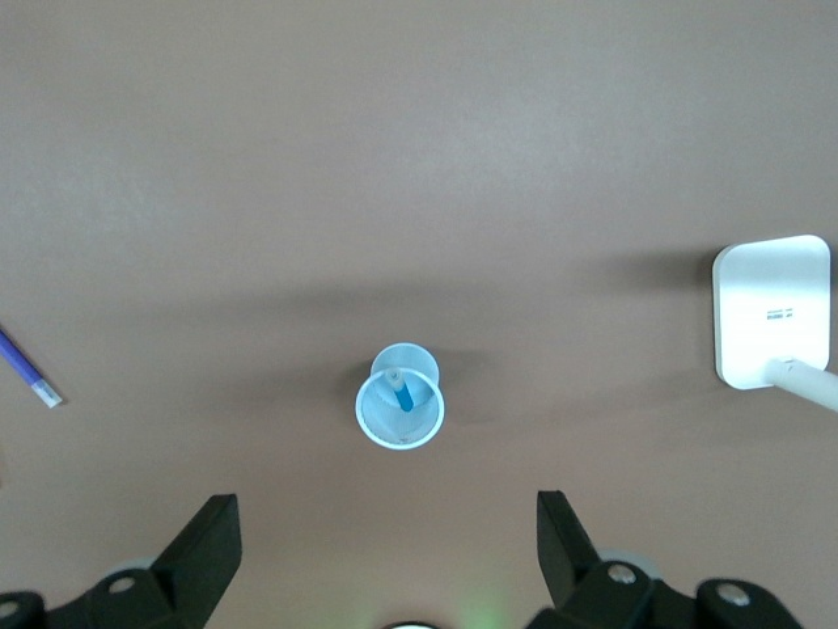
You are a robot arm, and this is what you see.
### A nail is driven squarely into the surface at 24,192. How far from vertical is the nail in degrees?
around 0°

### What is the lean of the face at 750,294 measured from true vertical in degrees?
around 87°

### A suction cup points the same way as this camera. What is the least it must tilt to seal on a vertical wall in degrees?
around 77°

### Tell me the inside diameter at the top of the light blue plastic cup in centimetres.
around 8 cm

